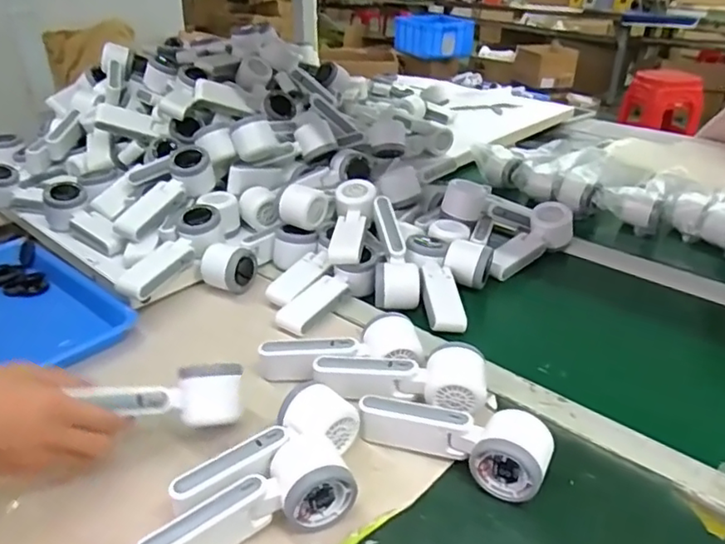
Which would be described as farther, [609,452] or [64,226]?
[64,226]

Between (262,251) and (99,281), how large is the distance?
8.56 inches

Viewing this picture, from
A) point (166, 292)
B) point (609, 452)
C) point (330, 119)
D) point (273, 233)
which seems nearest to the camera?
point (609, 452)

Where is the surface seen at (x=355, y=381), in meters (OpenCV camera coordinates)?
(-0.007, 0.108, 0.587)

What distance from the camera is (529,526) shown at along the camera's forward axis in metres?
0.477

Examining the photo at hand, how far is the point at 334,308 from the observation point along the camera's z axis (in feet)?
2.430

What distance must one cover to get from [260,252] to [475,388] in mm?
381

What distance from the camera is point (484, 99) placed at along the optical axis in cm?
149.6

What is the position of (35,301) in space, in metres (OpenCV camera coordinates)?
(-0.441, 0.039, 0.801)

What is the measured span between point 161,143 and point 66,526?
0.616 meters

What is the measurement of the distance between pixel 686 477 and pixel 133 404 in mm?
479

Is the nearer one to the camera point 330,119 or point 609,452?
point 609,452

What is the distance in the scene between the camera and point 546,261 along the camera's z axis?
87.9 cm

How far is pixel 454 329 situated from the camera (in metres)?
0.703

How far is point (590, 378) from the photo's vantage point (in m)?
1.633

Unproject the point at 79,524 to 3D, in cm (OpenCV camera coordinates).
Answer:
(-22.9, 20.4, 48.2)

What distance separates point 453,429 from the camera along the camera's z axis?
1.706 feet

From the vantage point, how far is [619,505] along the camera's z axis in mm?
487

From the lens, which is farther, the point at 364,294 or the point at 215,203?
the point at 215,203

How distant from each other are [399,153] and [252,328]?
0.467 m

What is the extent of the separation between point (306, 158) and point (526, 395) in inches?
21.09

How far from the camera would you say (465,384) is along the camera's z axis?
0.570m

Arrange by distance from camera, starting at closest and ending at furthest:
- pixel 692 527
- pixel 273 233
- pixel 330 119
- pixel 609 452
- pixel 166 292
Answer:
pixel 692 527
pixel 609 452
pixel 166 292
pixel 273 233
pixel 330 119
